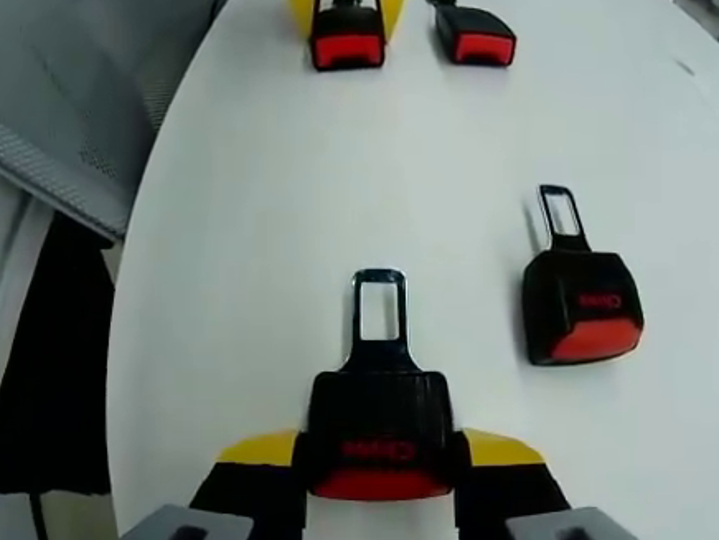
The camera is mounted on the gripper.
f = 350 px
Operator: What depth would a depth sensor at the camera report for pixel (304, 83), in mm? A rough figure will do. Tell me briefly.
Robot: The camera is 217 millimetres from pixel (304, 83).
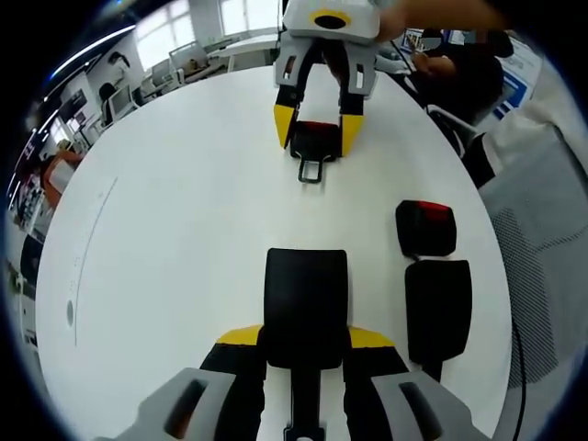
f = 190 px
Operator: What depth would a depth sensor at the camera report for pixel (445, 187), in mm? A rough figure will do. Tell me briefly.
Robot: The camera is 178 millimetres from pixel (445, 187).
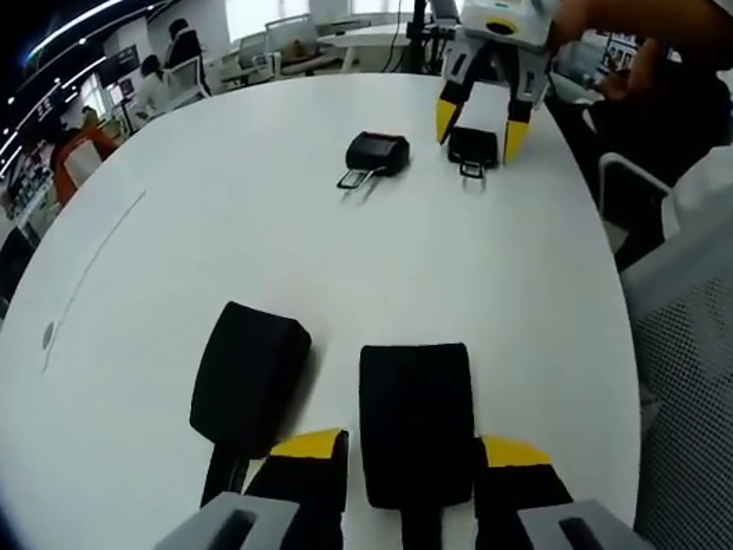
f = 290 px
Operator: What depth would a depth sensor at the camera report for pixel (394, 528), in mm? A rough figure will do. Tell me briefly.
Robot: The camera is 97 millimetres from pixel (394, 528).
